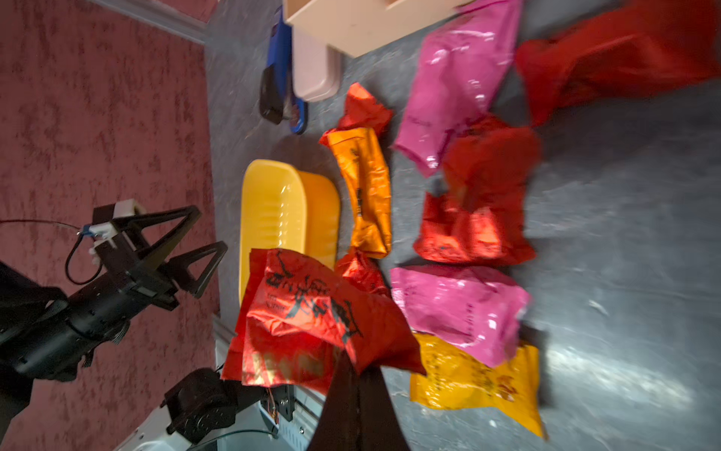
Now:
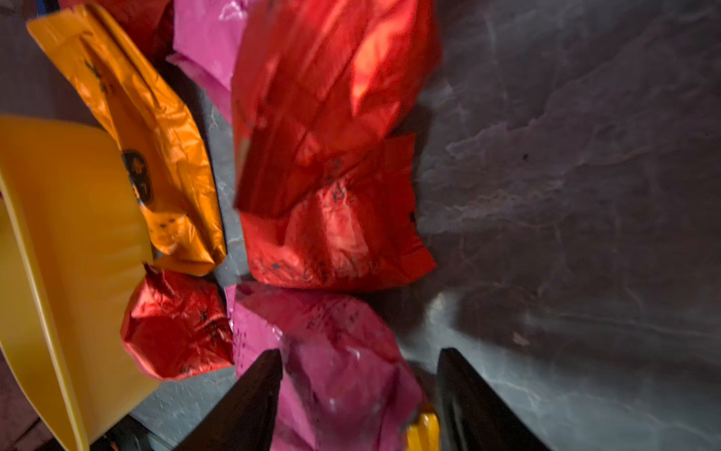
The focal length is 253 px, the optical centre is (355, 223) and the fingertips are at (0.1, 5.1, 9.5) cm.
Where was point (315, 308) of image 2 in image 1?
[465, 269]
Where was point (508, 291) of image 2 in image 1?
[584, 273]
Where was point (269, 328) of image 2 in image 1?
[438, 278]
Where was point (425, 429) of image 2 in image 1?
[528, 350]
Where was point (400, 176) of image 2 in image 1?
[516, 206]
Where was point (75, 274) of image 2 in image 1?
[313, 251]
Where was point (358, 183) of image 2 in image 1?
[494, 208]
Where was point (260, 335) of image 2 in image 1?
[430, 284]
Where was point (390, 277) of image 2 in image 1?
[509, 259]
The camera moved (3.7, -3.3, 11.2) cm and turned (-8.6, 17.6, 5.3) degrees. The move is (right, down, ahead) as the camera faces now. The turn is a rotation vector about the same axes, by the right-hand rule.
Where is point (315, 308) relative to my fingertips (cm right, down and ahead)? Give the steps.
Same point in image 1: (465, 269)
Lens distortion: small
Corrected for the turn = (465, 269) rotated by (8.6, -17.6, -5.3) degrees = (382, 222)
Shift in y = 222 - 308 = -86 px
Pixels from centre = 222 - 223 = -1 px
Depth = (focal length · move down - pixels from centre · move ahead) / shift = (253 · (-3.3) - (-1) · 11.2) / (-86) = (-834.9 - (-11.2)) / (-86) = -823.7 / (-86) = 9.6 cm
Right of the camera ≈ -1.5 cm
Down from the camera ≈ 3.0 cm
From the fingertips = (right, down, depth) - fingertips = (-1.5, 3.0, 9.6) - (0.1, 5.1, 9.5) = (-1.6, -2.1, 0.1) cm
Would closing now pinch that exact spot? maybe
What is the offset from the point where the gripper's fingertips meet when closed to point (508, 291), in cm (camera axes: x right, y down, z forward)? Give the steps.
Same point in image 1: (584, 273)
Lens distortion: small
Corrected for the turn = (584, 273) rotated by (8.6, -17.6, -5.3) degrees = (470, 215)
Shift in y = 215 - 291 = -76 px
Pixels from centre = 215 - 223 = -8 px
Depth = (focal length · move down - pixels from centre · move ahead) / shift = (253 · (-3.3) - (-8) · 11.2) / (-76) = (-834.9 - (-89.6)) / (-76) = -745.3 / (-76) = 9.8 cm
Right of the camera = (x - centre x) · depth / focal length = (508 - 355) · 9.8 / 253 = 5.9 cm
Down from the camera = (y - centre y) · depth / focal length = (291 - 223) · 9.8 / 253 = 2.6 cm
From the fingertips = (right, down, depth) - fingertips = (5.9, 2.6, 9.8) - (0.1, 5.1, 9.5) = (5.8, -2.5, 0.3) cm
Would closing now pinch that exact spot? no
